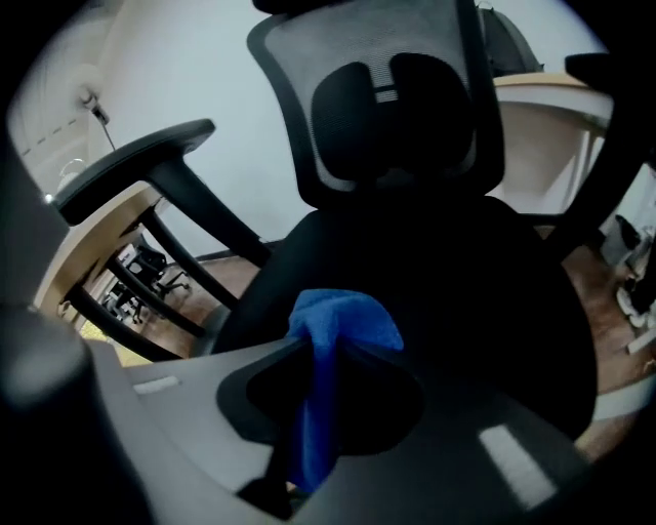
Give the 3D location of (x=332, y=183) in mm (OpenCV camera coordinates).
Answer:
(10, -196, 358)

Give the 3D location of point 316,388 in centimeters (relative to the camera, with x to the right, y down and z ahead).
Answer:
(-0.8, 8.6, 8.8)

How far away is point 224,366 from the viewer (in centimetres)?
5.3

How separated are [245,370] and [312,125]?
0.39m

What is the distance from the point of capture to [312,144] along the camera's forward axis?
0.933ft

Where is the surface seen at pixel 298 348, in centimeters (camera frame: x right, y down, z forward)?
(-1.7, 5.0, 8.2)

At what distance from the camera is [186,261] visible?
1.671 ft

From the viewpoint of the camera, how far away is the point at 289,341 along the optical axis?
0.09 m

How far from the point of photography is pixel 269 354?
0.07m

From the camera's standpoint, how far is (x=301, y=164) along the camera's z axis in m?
0.32

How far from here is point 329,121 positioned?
0.25m

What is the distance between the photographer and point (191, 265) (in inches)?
20.77

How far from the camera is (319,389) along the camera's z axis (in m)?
0.09
